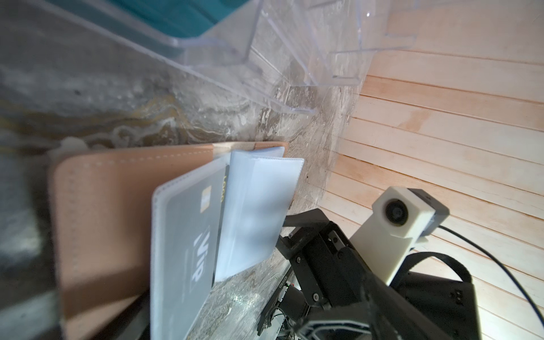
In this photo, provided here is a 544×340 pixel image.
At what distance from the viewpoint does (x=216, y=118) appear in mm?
100

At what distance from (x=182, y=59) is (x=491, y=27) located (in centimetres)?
73.7

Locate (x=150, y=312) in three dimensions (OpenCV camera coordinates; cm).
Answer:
(-4.6, 5.1, 7.5)

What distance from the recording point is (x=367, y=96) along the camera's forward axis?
59.0cm

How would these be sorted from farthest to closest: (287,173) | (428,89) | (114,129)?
(428,89), (287,173), (114,129)

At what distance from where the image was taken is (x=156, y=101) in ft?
0.23

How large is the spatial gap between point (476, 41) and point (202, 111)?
2.356 feet

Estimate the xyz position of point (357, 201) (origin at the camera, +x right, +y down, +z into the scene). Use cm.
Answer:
(31.6, 9.1, 66.5)

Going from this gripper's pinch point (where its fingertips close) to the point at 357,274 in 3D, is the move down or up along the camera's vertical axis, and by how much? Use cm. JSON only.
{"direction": "down", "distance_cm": 3.6}

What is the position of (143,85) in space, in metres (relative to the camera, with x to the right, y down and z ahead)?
(-0.042, -0.028, 0.066)

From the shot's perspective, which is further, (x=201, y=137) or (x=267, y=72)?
(x=267, y=72)

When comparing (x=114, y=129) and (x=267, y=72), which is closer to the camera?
(x=114, y=129)

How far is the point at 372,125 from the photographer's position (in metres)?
0.60

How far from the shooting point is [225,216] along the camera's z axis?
0.413 feet

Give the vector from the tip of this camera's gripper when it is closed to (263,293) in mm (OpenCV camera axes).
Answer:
(-7, 147, 241)

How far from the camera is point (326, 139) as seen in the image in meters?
0.36

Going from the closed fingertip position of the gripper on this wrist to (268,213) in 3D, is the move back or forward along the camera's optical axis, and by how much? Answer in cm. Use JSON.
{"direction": "forward", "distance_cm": 5.4}

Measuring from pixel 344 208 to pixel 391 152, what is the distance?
0.23 meters

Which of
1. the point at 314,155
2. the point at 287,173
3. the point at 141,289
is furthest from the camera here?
the point at 314,155

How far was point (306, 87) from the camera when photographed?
0.19m

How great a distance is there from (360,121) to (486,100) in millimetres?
284

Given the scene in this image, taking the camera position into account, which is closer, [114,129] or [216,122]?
[114,129]

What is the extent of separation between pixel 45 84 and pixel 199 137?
0.170 feet

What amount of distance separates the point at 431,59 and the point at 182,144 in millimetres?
696

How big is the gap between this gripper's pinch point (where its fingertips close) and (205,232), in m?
0.04

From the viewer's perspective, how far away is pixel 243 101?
11.3 centimetres

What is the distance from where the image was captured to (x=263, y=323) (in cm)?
39.8
